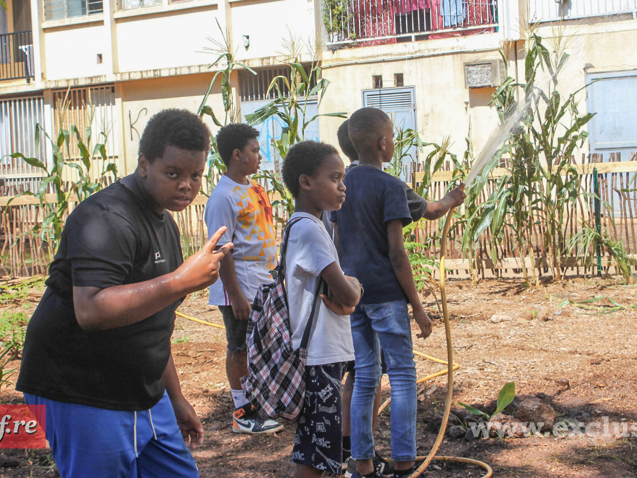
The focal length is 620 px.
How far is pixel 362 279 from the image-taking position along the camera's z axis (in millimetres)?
3006

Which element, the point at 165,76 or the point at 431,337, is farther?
the point at 165,76

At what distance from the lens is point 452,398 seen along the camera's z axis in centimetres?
413

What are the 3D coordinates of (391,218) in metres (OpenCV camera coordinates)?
(0.34, -0.09, 2.91)

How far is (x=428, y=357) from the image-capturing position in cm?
474

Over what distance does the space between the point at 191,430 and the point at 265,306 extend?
0.58 meters

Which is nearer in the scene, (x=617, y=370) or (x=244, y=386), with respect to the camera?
(x=244, y=386)

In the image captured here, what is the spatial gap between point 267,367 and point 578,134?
5975 millimetres

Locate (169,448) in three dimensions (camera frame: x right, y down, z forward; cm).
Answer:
(-49, 69, 202)

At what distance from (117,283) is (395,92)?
13018 millimetres

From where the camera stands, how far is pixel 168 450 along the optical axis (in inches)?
79.4

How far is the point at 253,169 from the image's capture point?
3802 millimetres

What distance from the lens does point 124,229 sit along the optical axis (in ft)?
5.63

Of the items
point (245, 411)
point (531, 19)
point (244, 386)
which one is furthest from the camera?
point (531, 19)

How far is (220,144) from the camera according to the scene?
3.82 m

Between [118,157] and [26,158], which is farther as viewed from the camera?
[118,157]

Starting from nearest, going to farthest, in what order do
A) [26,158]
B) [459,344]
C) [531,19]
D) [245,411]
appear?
[245,411]
[459,344]
[26,158]
[531,19]

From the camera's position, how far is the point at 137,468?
6.57 ft

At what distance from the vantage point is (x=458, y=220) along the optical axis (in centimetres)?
783

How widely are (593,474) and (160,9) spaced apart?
14.7 meters

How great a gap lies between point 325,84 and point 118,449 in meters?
5.78

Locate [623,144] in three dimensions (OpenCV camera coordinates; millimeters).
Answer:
(6295, -1951, 12986)

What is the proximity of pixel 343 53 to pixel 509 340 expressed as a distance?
407 inches
